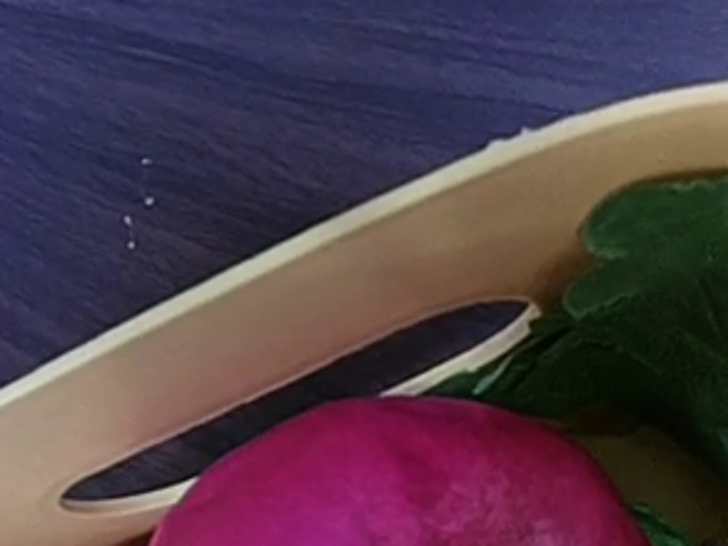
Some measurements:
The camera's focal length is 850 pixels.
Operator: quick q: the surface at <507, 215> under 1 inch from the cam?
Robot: no
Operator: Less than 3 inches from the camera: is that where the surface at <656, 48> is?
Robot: no
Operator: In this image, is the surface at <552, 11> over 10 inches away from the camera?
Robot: no
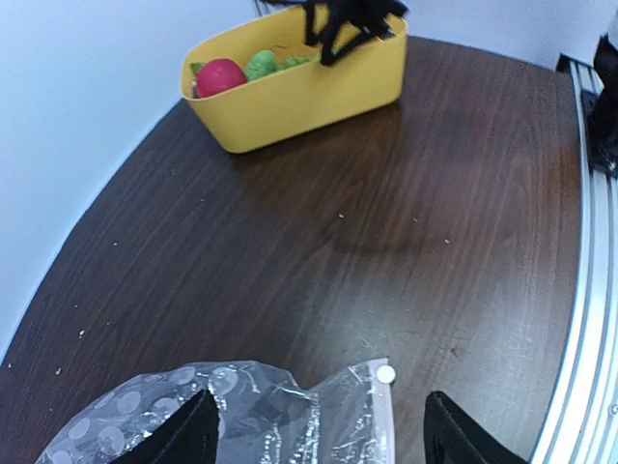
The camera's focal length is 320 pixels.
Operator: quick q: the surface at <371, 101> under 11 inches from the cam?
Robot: no
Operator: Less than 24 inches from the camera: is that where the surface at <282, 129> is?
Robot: yes
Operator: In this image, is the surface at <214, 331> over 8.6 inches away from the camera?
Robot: yes
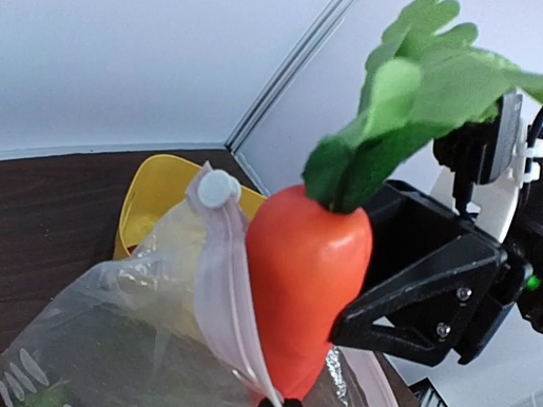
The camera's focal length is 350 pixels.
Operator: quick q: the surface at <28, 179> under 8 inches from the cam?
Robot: no
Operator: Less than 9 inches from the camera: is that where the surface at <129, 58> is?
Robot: no
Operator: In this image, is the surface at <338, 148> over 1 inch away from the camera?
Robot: yes
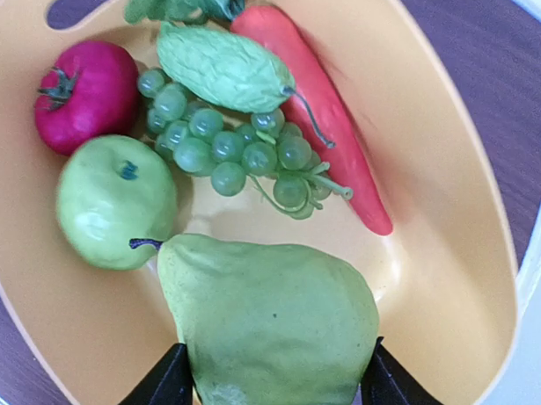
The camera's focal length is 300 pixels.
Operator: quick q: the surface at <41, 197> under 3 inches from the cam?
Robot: no
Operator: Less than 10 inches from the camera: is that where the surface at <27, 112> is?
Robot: yes
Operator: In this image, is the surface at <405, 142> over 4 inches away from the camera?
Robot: yes
